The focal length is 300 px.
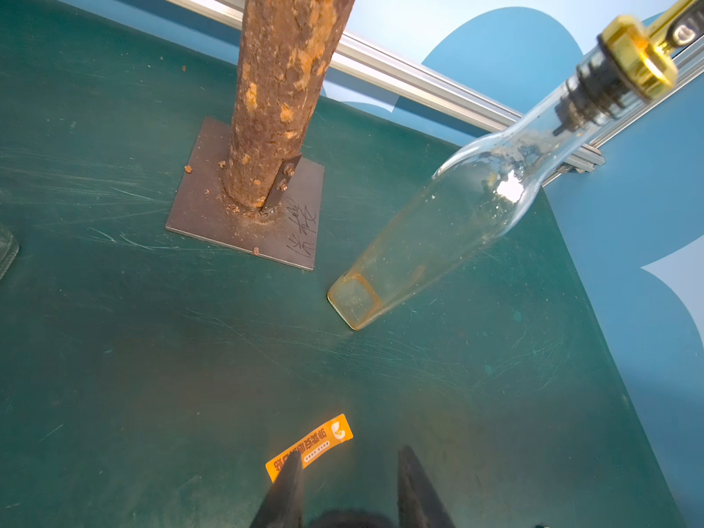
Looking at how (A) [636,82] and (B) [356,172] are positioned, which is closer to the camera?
(A) [636,82]

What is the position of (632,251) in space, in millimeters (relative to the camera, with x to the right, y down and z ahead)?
(503, -19, 538)

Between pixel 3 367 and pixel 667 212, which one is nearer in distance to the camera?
pixel 3 367

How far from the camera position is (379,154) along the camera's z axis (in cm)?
44.1

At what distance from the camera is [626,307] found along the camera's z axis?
21.06 inches

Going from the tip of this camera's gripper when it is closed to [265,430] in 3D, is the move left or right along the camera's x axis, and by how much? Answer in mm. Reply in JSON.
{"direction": "left", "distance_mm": 70}

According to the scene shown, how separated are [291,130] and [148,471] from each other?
24.9 cm

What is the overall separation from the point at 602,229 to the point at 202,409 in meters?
0.718

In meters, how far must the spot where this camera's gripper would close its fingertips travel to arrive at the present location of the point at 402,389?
0.230

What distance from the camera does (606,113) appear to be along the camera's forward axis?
0.132m

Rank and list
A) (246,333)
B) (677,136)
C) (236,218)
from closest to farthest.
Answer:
(246,333)
(236,218)
(677,136)

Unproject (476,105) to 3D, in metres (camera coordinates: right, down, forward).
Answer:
(0.192, -0.227, 0.477)

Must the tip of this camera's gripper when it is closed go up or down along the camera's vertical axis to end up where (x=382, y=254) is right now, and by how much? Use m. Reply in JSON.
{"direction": "up", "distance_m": 0.063}

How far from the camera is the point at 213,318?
25.2cm

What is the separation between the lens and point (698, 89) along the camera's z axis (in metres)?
0.492

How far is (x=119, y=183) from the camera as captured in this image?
0.264 meters

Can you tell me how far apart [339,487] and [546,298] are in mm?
435

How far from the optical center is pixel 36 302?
20.6 centimetres

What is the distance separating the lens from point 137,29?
0.342 metres

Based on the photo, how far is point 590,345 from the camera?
49.6cm

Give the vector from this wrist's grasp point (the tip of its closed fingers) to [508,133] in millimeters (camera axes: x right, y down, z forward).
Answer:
(81, -119, 65)

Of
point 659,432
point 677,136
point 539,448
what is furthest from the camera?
point 677,136

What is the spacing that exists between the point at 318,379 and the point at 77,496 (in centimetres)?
17.5

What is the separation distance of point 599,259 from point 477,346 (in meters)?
0.392

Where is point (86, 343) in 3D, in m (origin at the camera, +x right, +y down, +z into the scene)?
(-0.192, 0.054, 0.208)

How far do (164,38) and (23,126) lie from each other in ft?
0.582

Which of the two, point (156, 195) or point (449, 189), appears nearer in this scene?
point (449, 189)
